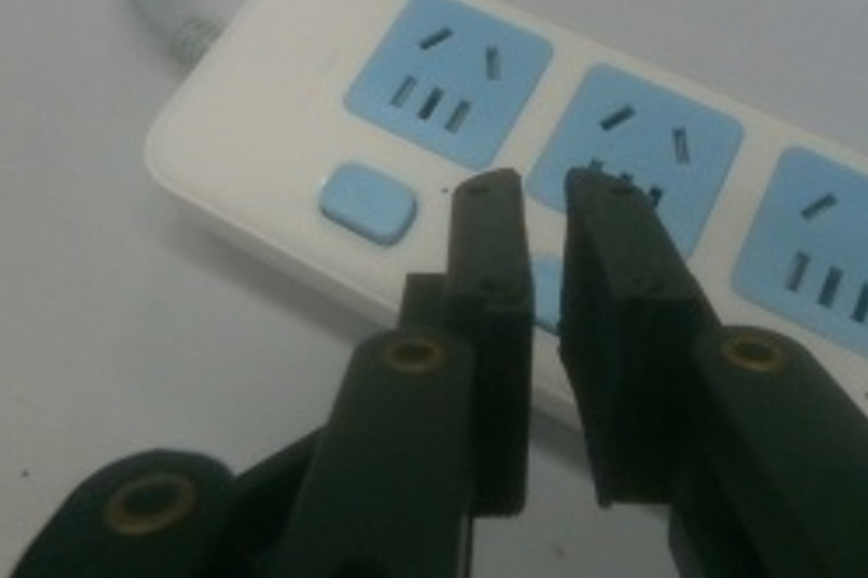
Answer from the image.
### Which way, up or down in the image, would the small blue switch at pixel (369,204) have to slide to end up at the power strip?
up

### Would the small blue switch turn out narrow enough for fingers spreading to 30 mm? Answer yes or no.
yes

